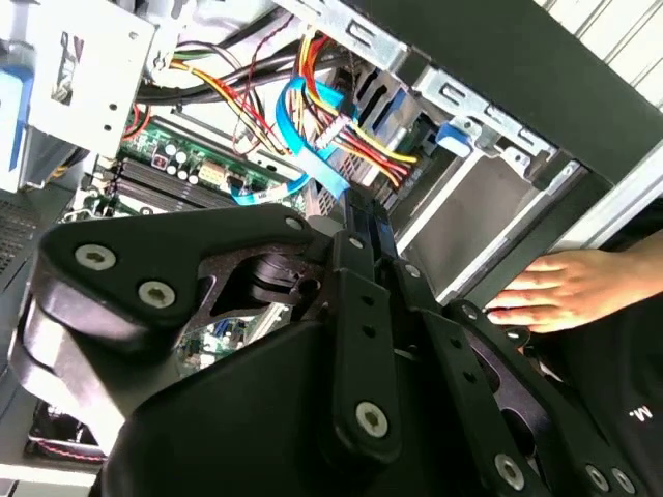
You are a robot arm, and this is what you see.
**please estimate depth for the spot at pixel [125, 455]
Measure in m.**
0.052

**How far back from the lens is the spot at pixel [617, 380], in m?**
0.593

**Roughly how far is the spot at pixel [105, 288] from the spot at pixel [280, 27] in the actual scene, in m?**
0.278

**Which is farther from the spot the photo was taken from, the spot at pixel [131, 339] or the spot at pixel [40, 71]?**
spot at pixel [40, 71]

